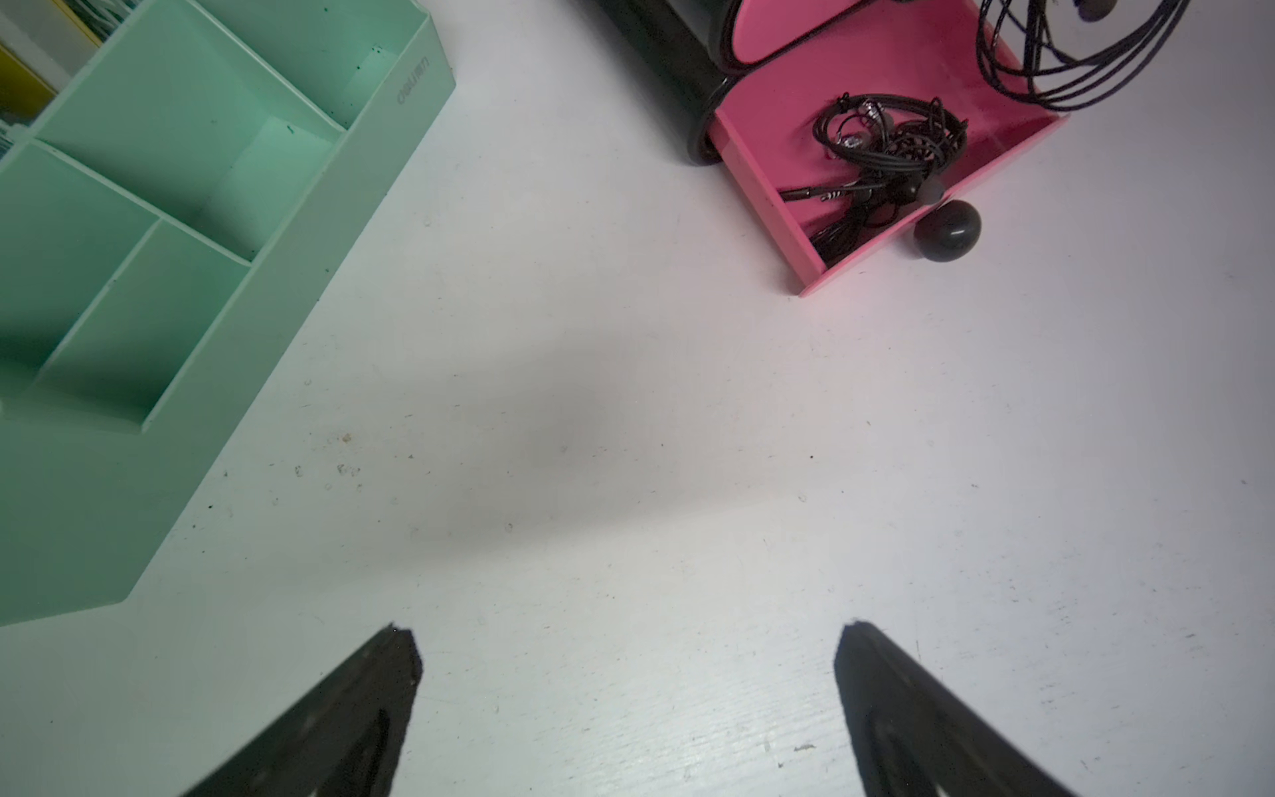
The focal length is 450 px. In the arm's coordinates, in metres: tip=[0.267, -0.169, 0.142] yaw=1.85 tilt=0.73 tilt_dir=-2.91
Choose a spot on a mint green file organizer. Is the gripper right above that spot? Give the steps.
Mint green file organizer: at (196, 178)
Spot straight below the gripper: (618, 574)
Gap right in the picture: about -0.215 m
Gap up in the picture: about 0.181 m
Picture right, in the arm's axes = (cos(yaw), sin(yaw)) = (cos(1.85), sin(1.85)) = (-0.276, 0.961)
Picture up, in the arm's axes = (-sin(yaw), cos(yaw)) = (-0.961, -0.276)
Move = gap right * picture right + gap up * picture up = -0.215 * (-0.276, 0.961) + 0.181 * (-0.961, -0.276) = (-0.115, -0.257) m
Target = tip + move = (0.267, -0.169) + (-0.115, -0.257) = (0.152, -0.426) m
Distance to move = sqrt((-0.115)^2 + (-0.257)^2) = 0.282 m
Lined up (within 0.02 m)? 0.282 >= 0.02, so no
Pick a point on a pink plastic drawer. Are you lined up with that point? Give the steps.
Pink plastic drawer: at (900, 48)
Spot straight below the gripper: (618, 574)
Gap right in the picture: about 0.179 m
Gap up in the picture: about 0.298 m
Picture right, in the arm's axes = (cos(yaw), sin(yaw)) = (cos(1.85), sin(1.85)) = (-0.276, 0.961)
Picture up, in the arm's axes = (-sin(yaw), cos(yaw)) = (-0.961, -0.276)
Move = gap right * picture right + gap up * picture up = 0.179 * (-0.276, 0.961) + 0.298 * (-0.961, -0.276) = (-0.336, 0.090) m
Target = tip + move = (0.267, -0.169) + (-0.336, 0.090) = (-0.069, -0.079) m
Distance to move = sqrt((-0.336)^2 + 0.090^2) = 0.348 m
Lined up (within 0.02 m)? 0.348 >= 0.02, so no
